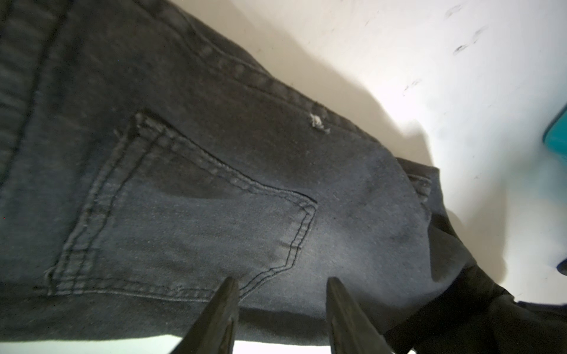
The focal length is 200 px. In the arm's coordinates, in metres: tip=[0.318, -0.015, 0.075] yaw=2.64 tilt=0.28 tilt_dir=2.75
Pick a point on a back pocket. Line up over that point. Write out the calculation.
Back pocket: pixel (190, 220)
Spot straight below the gripper: (261, 222)
Error right in the image ≈ -0.044 m
Error up in the image ≈ 0.009 m
Image right, in the arm's axes = (cos(yaw), sin(yaw)) = (cos(2.64), sin(2.64)) = (-0.877, 0.481)
Image up, in the arm's axes = (-sin(yaw), cos(yaw)) = (-0.481, -0.877)
Move = error right · image right + error up · image up = -0.044 · (-0.877, 0.481) + 0.009 · (-0.481, -0.877) = (0.034, -0.029) m
New position = tip + move = (0.318, -0.015) + (0.034, -0.029) = (0.352, -0.044) m
Length of the move = √(0.034² + (-0.029)²) = 0.045 m
Lined up already (within 0.02 m)? 0.045 ≥ 0.02, so no
